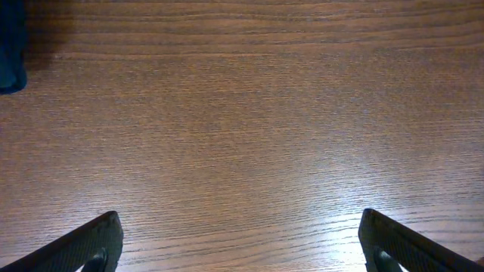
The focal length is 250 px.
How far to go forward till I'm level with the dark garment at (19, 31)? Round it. 9 cm along the approach axis.
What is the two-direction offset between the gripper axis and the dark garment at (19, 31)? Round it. Go 13 cm to the left and 6 cm up.
